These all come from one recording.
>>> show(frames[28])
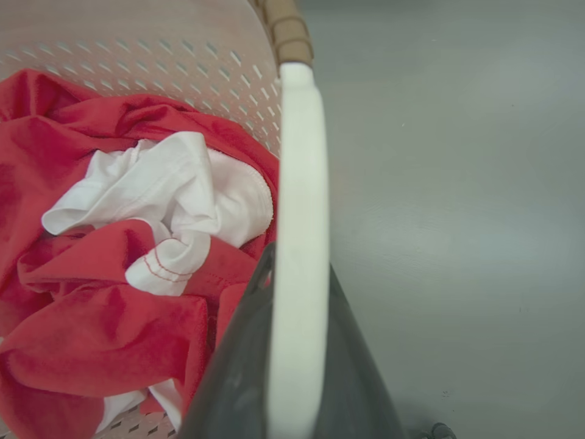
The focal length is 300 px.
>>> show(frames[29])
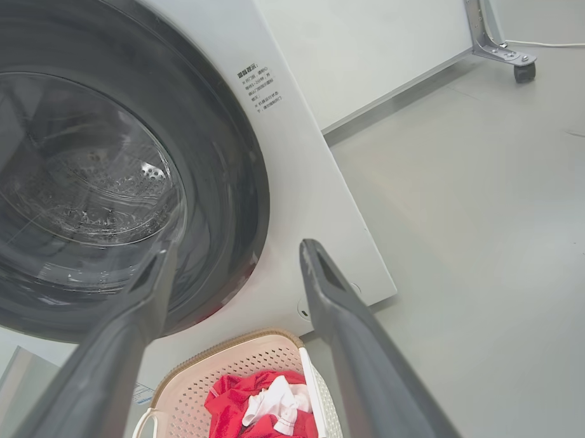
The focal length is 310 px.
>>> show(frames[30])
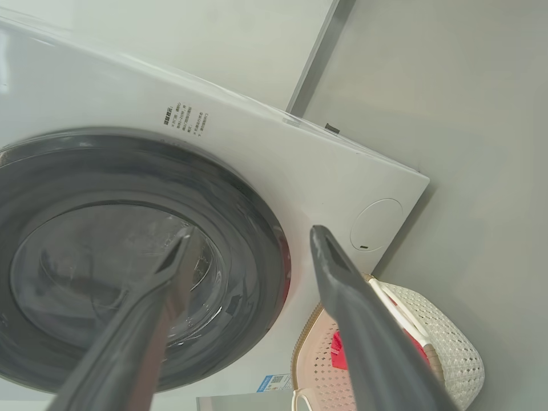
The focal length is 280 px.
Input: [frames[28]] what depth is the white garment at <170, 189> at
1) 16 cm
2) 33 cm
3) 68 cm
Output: 1
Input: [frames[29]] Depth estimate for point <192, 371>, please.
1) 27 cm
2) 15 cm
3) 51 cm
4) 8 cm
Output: 3
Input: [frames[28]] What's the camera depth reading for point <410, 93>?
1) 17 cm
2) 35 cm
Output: 2
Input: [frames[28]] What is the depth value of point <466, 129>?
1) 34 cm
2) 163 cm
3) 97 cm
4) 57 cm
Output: 1
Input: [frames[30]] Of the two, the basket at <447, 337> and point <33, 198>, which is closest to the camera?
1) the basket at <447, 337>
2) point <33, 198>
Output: 2
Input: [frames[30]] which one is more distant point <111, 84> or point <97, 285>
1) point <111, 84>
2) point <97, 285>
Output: 2
